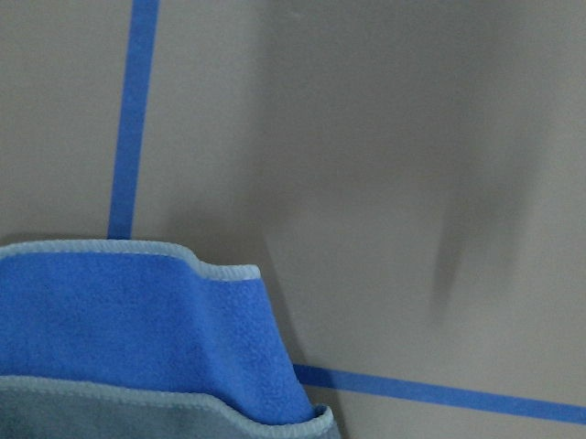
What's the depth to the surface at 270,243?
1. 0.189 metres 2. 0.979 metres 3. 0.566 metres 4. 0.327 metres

1

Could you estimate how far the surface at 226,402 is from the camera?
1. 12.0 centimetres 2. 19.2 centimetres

2

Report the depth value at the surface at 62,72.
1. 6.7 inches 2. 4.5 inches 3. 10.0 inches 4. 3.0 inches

1

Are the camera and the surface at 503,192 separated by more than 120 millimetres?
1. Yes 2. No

1

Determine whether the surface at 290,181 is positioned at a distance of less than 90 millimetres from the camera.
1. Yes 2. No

2

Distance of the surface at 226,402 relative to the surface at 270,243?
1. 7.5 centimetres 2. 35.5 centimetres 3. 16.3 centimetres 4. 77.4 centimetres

1

